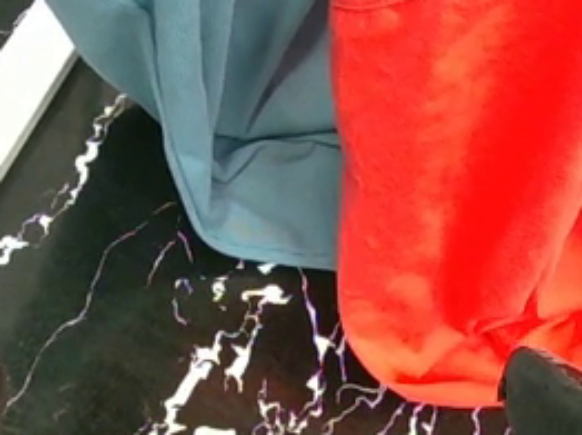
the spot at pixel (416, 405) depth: 41 centimeters
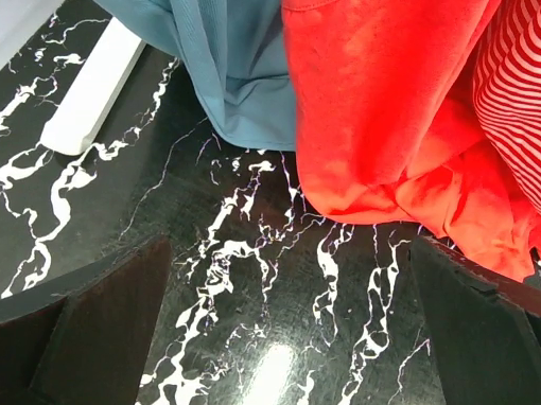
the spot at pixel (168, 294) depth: 33 centimeters
